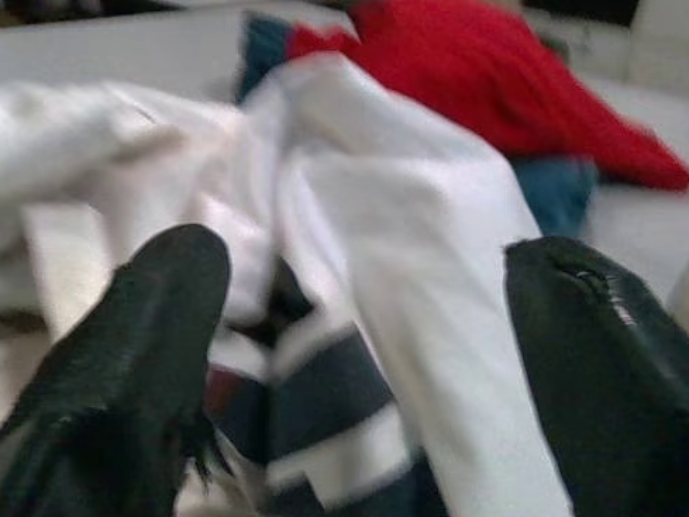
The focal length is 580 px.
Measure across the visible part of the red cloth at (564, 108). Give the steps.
True size ~ 27.4 cm
Opposite edges: (352, 14), (683, 162)
Size in the image = sqrt((683 - 352)**2 + (162 - 14)**2) = 363 px
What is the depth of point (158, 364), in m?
0.068
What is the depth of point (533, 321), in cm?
8.7
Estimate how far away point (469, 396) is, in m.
0.132
